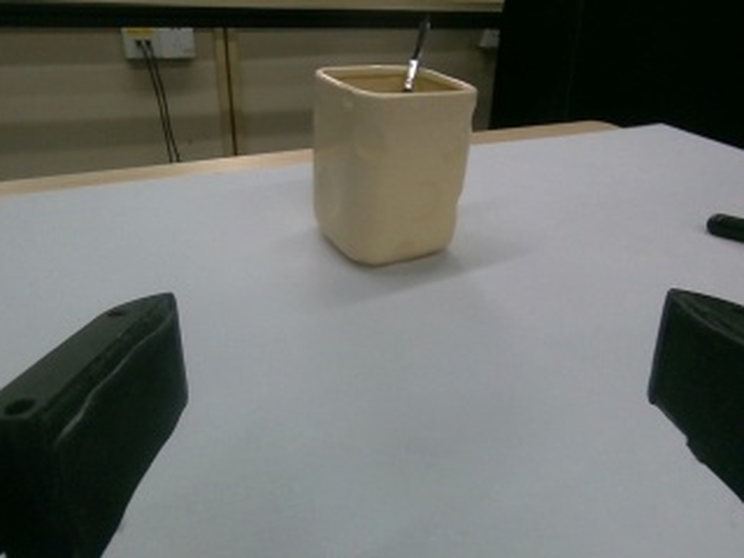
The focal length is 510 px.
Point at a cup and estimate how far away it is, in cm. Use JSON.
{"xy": [394, 163], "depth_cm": 28.4}
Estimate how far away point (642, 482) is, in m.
0.200
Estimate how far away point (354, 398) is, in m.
0.229
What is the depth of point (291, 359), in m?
0.249
